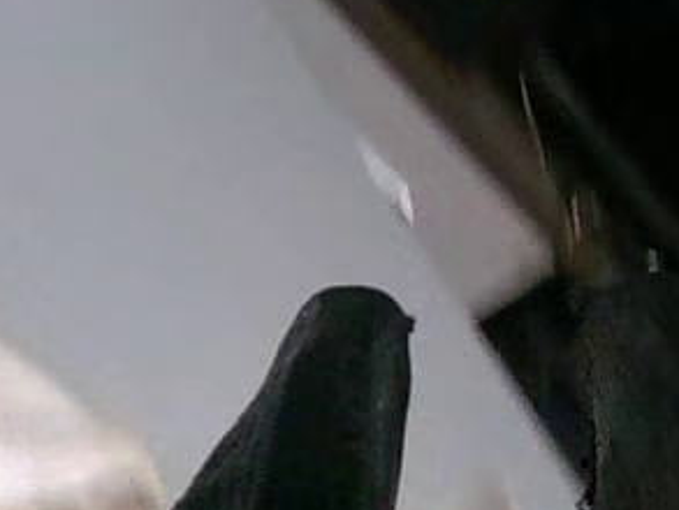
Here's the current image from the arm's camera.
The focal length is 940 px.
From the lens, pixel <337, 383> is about 0.079 m away.
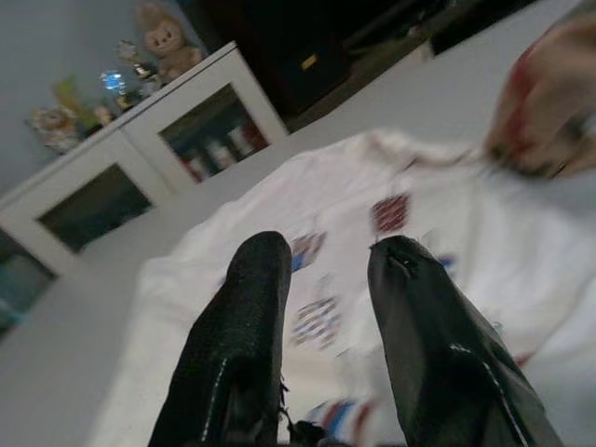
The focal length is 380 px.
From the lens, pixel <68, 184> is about 0.964 m away.
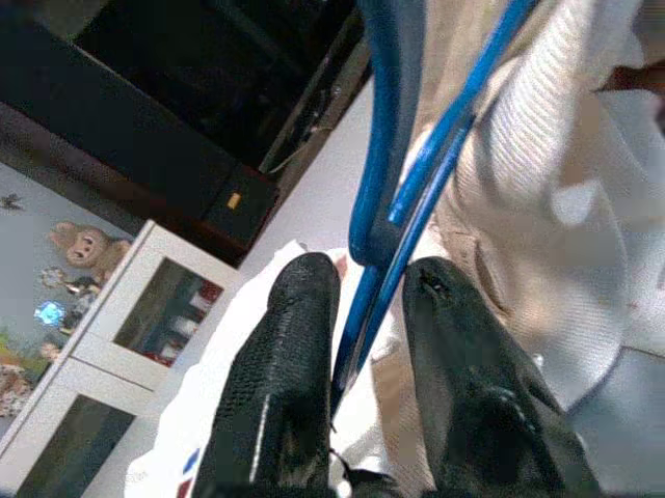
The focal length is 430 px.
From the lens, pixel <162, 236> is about 1.110 m away.
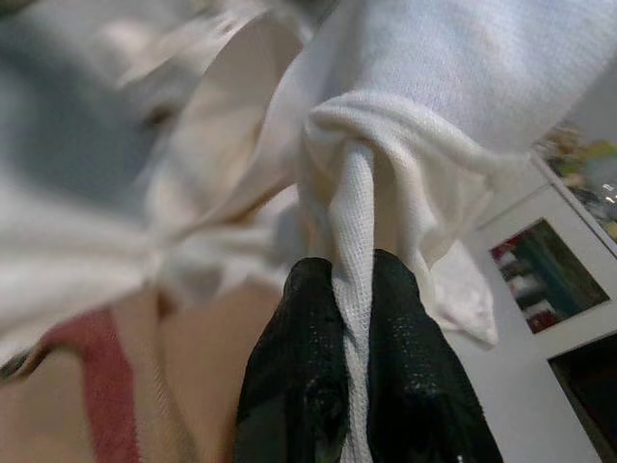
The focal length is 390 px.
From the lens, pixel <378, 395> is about 0.061 m away.
